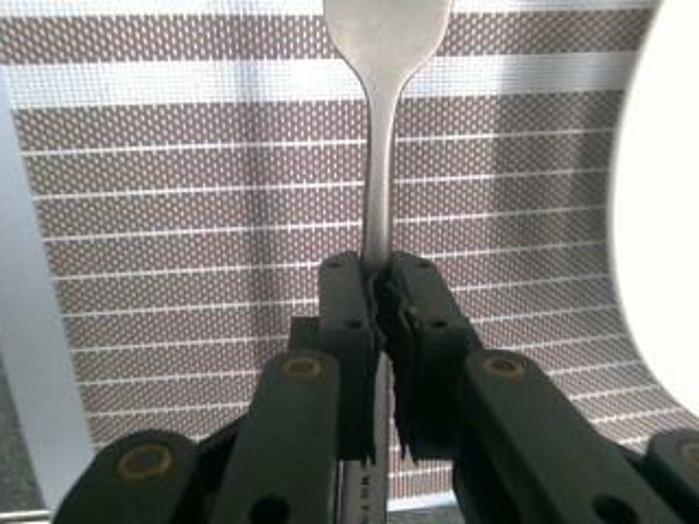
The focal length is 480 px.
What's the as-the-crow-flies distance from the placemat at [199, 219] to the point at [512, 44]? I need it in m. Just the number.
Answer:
0.109
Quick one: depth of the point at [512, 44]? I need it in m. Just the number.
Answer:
0.143
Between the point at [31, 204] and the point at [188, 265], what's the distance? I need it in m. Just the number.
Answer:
0.049
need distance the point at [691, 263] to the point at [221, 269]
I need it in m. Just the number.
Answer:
0.151
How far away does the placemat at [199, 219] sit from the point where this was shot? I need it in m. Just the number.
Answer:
0.147
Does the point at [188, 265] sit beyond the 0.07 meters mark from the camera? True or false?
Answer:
True.
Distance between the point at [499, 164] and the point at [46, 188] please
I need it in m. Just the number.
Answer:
0.140
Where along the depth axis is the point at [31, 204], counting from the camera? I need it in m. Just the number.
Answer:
0.139
